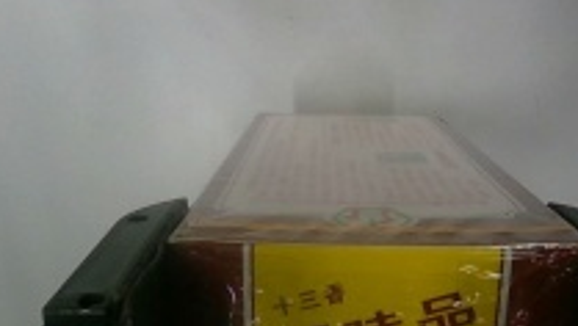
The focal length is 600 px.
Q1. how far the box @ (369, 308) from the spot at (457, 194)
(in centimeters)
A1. 3.6 cm

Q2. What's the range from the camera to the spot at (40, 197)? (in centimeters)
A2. 24.6 cm, roughly.

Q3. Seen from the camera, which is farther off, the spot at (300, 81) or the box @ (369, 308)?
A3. The spot at (300, 81) sits farther back.

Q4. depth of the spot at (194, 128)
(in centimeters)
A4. Roughly 23.4 cm.

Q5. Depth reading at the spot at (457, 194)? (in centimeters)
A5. Its depth is about 10.7 cm.

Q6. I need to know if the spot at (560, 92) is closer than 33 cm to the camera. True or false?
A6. true

